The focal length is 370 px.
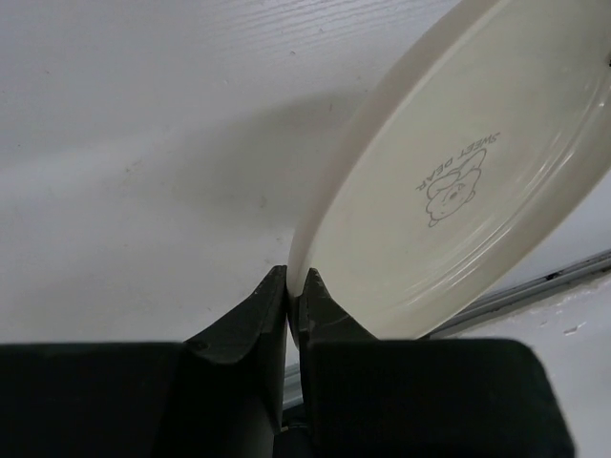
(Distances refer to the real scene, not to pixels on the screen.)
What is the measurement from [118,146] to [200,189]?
0.193ft

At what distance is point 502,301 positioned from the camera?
1.260 ft

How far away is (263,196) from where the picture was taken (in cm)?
28.1

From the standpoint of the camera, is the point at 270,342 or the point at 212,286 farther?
the point at 212,286

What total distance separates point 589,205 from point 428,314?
256 mm

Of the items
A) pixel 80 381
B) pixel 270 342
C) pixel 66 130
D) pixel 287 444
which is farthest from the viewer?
pixel 287 444

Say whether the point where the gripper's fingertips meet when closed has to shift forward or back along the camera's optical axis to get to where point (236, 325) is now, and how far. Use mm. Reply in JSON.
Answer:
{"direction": "back", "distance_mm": 63}

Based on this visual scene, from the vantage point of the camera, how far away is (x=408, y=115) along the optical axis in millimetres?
123

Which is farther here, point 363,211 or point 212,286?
point 212,286

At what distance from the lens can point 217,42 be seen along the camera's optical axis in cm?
23.7

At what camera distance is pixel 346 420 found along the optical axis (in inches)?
1.16

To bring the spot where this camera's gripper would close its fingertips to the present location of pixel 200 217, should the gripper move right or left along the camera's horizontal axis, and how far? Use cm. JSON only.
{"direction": "left", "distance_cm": 7.3}

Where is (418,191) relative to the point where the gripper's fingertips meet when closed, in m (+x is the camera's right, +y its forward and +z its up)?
(0.052, 0.007, 0.034)

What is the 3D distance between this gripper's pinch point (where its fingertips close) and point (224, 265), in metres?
0.157

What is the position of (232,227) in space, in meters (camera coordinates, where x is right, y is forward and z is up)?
(-0.057, 0.284, 0.005)

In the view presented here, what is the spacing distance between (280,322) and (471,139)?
0.351 ft

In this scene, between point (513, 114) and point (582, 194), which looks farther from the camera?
point (582, 194)

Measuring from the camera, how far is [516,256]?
8.86 inches

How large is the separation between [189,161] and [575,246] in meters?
0.380

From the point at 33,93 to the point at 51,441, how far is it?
26.4cm

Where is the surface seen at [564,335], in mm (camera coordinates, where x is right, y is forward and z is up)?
(290, 418, -114)

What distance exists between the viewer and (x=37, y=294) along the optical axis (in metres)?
0.266

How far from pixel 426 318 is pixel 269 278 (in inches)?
5.31

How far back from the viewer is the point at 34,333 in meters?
0.276

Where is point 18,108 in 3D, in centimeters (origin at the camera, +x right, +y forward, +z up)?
(-17.6, 22.4, 7.7)

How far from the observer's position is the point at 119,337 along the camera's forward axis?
0.294 meters

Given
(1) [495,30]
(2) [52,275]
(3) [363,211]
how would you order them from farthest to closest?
(2) [52,275] → (3) [363,211] → (1) [495,30]
